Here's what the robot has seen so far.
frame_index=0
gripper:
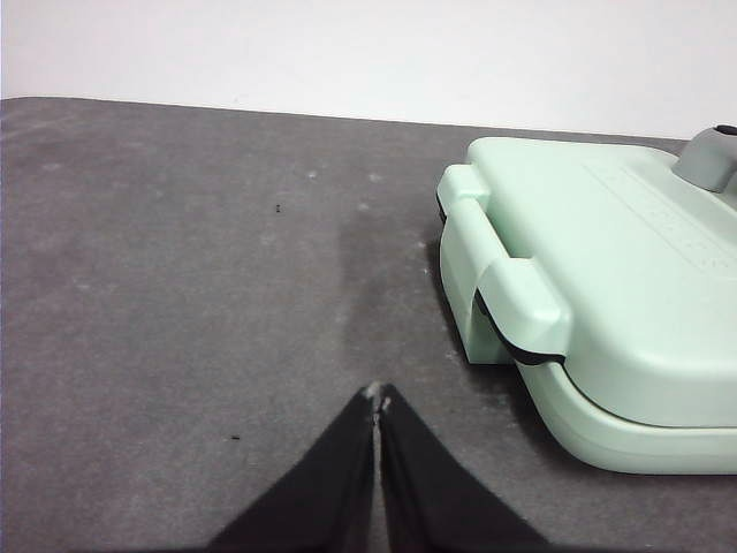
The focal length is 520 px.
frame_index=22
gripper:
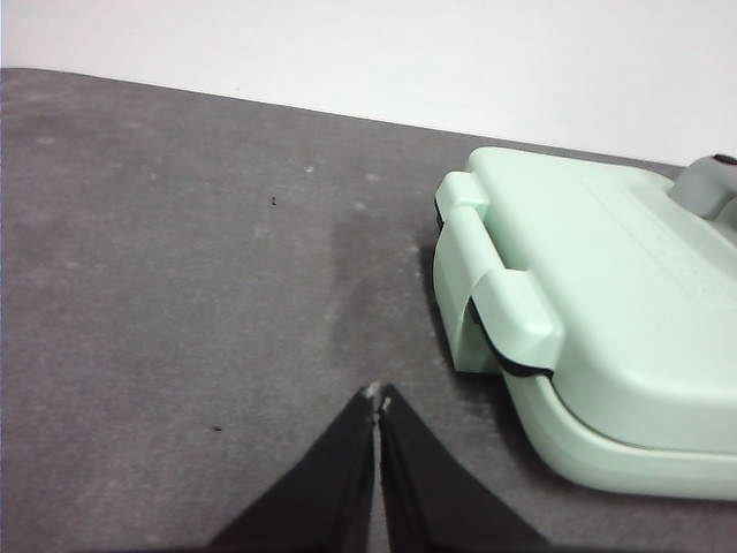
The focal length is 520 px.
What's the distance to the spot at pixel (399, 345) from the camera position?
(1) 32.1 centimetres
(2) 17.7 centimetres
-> (1)
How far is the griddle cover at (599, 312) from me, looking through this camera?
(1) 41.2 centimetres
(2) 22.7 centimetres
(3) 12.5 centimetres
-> (2)
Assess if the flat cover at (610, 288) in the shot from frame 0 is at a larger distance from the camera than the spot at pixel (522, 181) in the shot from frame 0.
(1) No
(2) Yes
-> (1)
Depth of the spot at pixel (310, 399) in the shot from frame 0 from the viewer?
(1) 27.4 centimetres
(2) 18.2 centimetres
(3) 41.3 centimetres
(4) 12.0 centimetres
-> (1)
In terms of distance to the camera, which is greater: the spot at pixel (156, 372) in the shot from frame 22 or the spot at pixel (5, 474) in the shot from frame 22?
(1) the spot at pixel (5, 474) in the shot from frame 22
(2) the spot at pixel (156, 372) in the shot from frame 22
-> (2)
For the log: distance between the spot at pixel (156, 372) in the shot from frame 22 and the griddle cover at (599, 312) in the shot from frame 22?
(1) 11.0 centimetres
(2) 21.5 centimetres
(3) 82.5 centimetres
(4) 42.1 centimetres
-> (2)
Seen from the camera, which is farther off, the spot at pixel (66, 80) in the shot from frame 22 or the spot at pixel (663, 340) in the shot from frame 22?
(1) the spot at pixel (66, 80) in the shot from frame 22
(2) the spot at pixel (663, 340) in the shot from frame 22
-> (1)
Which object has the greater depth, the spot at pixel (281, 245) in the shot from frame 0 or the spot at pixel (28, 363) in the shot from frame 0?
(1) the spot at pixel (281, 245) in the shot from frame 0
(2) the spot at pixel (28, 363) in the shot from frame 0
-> (1)
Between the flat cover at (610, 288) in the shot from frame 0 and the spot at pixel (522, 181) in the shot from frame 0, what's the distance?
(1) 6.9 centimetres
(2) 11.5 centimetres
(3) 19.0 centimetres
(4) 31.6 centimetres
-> (2)
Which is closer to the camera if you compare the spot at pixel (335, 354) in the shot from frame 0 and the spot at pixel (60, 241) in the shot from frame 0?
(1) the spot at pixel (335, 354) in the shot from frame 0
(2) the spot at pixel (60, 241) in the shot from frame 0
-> (1)
